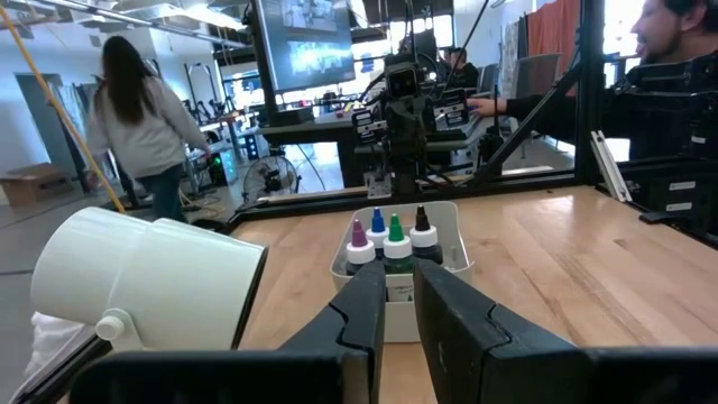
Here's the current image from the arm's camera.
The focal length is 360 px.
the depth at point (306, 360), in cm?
I'd estimate 3.6 centimeters.
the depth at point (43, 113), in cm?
I'd estimate 475.5 centimeters.
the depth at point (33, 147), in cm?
I'd estimate 473.7 centimeters.
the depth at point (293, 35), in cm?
I'd estimate 131.6 centimeters.
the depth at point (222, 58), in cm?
I'd estimate 464.2 centimeters.
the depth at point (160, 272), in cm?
I'd estimate 27.1 centimeters.
